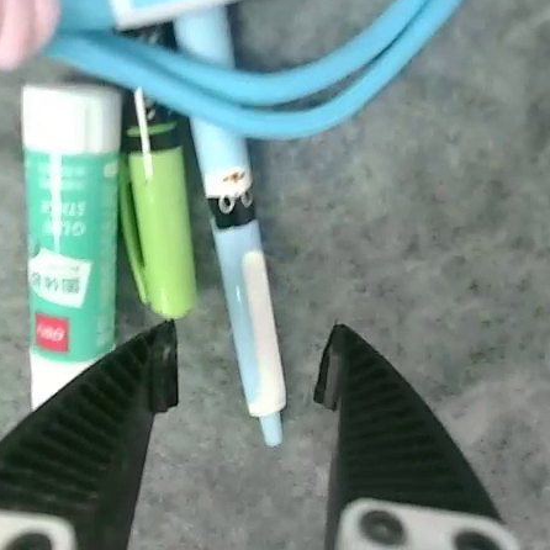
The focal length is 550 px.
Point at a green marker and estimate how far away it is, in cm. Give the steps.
Position in the image: (155, 222)
Edges: (142, 91), (165, 317)
Span in pixels = √((165 - 142)² + (317 - 91)²) = 227 px
Real span ≈ 5.3 cm
Distance = focal length · real span / span in pixels = 550 · 5.3 / 227 = 12.8 cm
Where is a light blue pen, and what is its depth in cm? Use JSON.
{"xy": [238, 255], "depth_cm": 13.3}
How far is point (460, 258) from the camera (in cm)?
14.6
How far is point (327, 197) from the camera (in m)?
0.14
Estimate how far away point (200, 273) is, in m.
0.14
